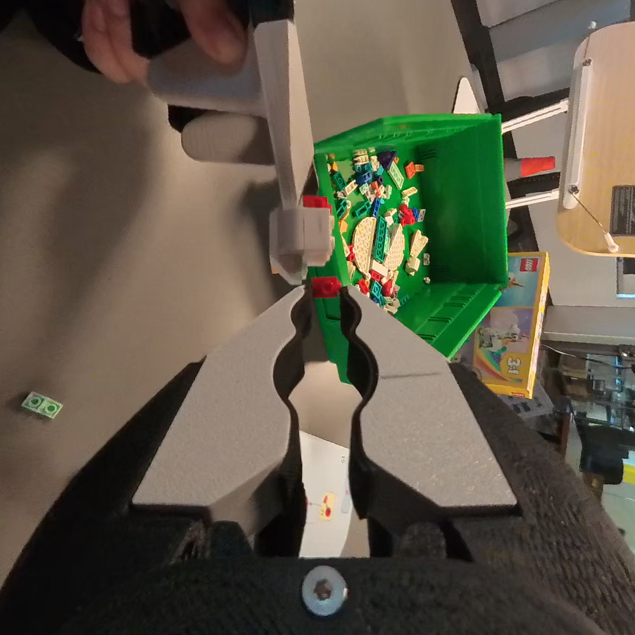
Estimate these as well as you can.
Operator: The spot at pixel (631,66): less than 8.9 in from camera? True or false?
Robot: False
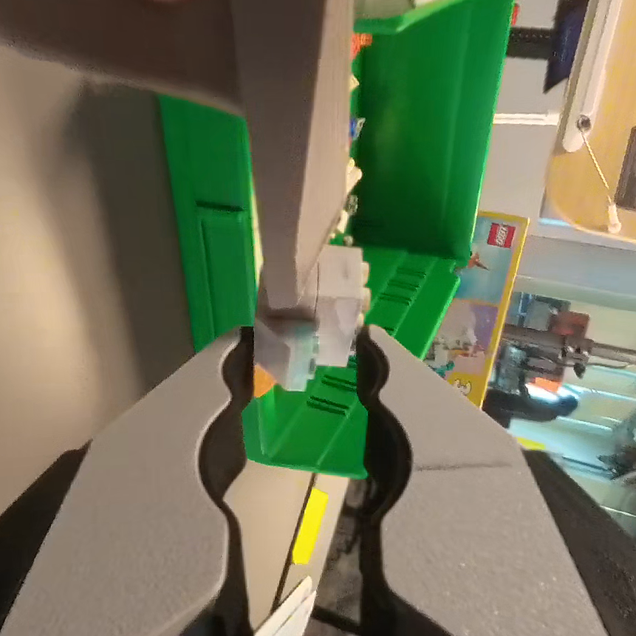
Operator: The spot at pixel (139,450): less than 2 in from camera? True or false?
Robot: False
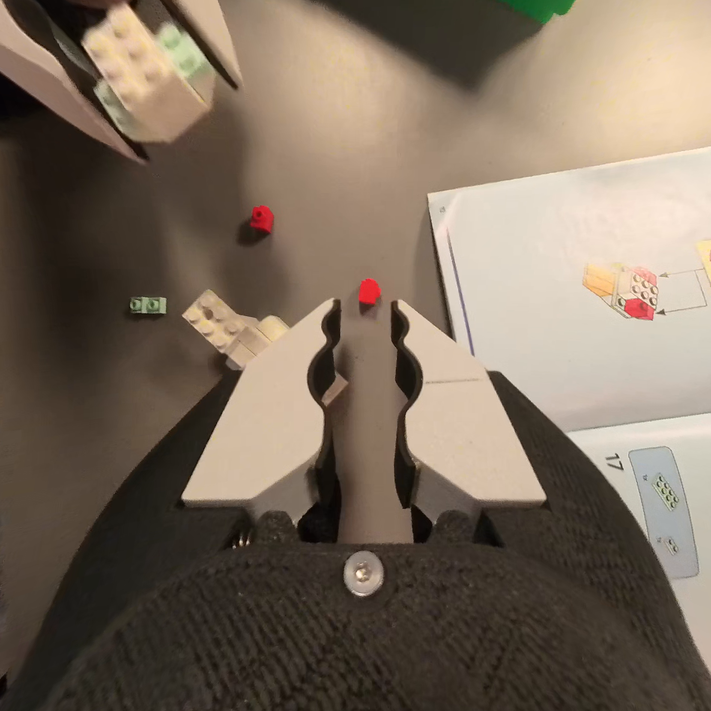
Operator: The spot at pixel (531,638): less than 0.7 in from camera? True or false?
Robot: False
